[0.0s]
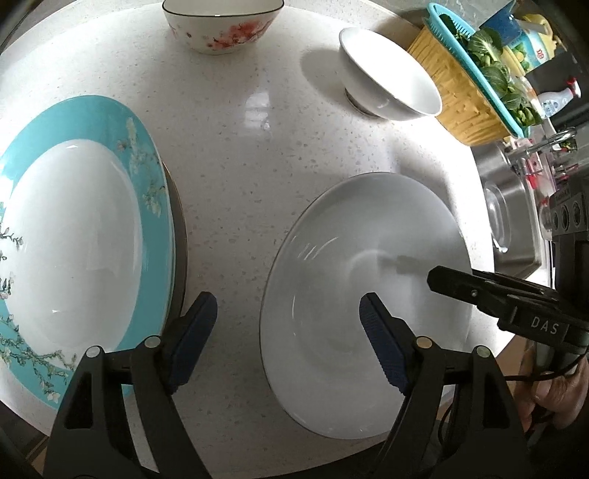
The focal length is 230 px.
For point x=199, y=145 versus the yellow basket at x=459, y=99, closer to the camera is point x=199, y=145.
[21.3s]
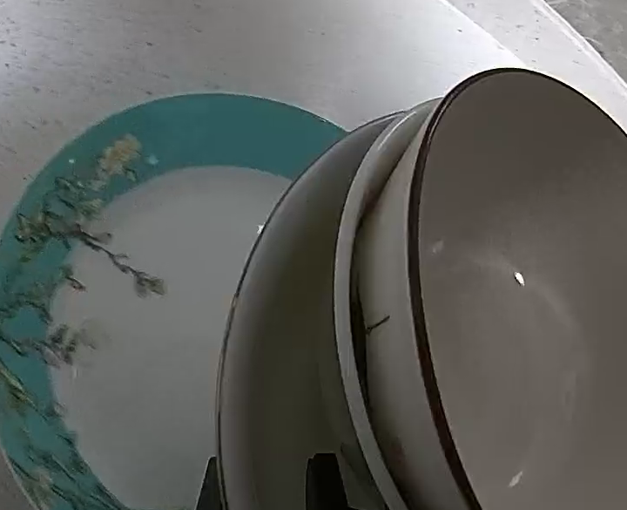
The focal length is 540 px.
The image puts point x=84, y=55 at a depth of 26.4 cm.
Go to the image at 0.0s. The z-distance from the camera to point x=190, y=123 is 15.1 cm.
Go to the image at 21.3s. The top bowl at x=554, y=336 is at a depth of 14.3 cm.
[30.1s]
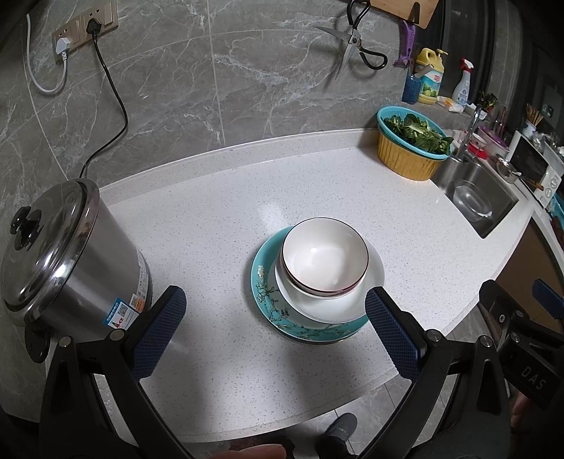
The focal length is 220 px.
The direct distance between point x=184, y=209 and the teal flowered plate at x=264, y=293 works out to 29.9 cm.
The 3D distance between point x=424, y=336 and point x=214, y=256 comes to 39.0 cm.
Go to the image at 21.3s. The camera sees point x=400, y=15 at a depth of 41.8 cm.
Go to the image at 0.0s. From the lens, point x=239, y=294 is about 14.4 cm away.
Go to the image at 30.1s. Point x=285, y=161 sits 61.8 cm from the camera.
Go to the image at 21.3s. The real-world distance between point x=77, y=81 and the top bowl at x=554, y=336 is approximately 25.2 cm.
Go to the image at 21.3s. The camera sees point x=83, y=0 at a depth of 27.1 cm.
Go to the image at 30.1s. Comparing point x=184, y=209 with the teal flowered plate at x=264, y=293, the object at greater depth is point x=184, y=209.
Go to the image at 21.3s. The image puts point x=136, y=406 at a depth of 21.5 cm.
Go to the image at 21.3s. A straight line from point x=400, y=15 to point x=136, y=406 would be 36.3 cm long.
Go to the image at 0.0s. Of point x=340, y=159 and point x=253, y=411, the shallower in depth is point x=253, y=411.
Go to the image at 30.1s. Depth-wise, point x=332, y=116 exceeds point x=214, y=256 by 17.5 cm.
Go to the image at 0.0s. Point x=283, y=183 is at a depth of 16.9 cm.
